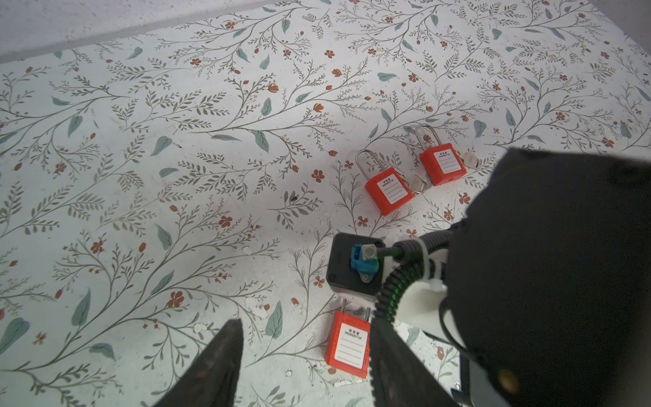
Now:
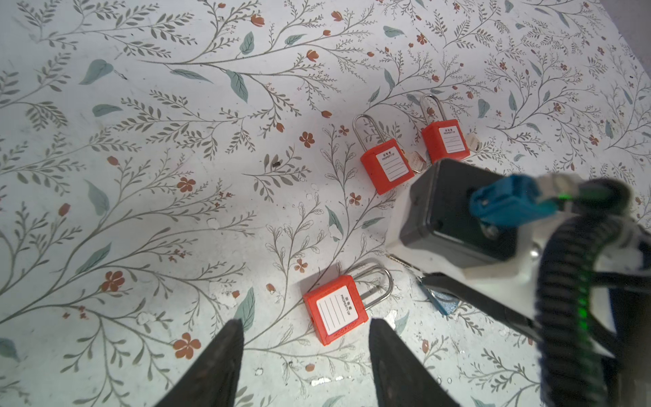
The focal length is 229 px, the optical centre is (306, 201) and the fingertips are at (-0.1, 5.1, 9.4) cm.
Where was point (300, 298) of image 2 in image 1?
[320, 309]
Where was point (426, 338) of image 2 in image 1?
[441, 345]
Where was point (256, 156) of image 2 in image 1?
[278, 194]
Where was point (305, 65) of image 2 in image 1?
[313, 116]
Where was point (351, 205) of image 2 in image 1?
[359, 227]
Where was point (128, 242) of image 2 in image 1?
[185, 269]
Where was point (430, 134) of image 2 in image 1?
[426, 158]
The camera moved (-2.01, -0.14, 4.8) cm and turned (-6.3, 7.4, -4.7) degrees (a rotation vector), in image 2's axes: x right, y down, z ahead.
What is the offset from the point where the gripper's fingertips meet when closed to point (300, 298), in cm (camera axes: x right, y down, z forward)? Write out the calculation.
Same point in image 1: (320, 309)
Lens distortion: small
With the camera's turn undone = (320, 309) rotated by (6.3, -7.4, 4.7) degrees = (283, 279)
Disparity in y = 279 - 298 = -19 px
Pixels from centre = 279 - 201 = 78 px
Depth = (focal length * move down - pixels from centre * move ahead) / disparity = (229 * (-0.14) - 78 * 4.8) / (-19) = (-32.06 - 374.4) / (-19) = -406.46 / (-19) = 21.4 cm
Right of the camera ~ -0.5 cm
Down from the camera ~ 8.5 cm
Offset = (right, down, depth) - fingertips = (-0.5, 8.5, 21.4) - (-0.1, 5.1, 9.4) = (-0.4, 3.4, 12.0) cm
Between the fingers? no
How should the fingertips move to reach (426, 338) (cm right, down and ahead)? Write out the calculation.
Same point in image 1: (441, 345)
Lens distortion: small
With the camera's turn undone = (441, 345) rotated by (6.3, -7.4, 4.7) degrees = (388, 313)
Disparity in x = 388 - 426 = -38 px
Pixels from centre = 388 - 306 = 82 px
Depth = (focal length * move right - pixels from centre * move ahead) / disparity = (229 * (-2.01) - 82 * 4.8) / (-38) = (-460.29 - 393.6) / (-38) = -853.89 / (-38) = 22.5 cm
Right of the camera ~ 12.0 cm
Down from the camera ~ 12.7 cm
Offset = (right, down, depth) - fingertips = (12.0, 12.7, 22.5) - (-0.1, 5.1, 9.4) = (12.1, 7.6, 13.1) cm
Between the fingers? no
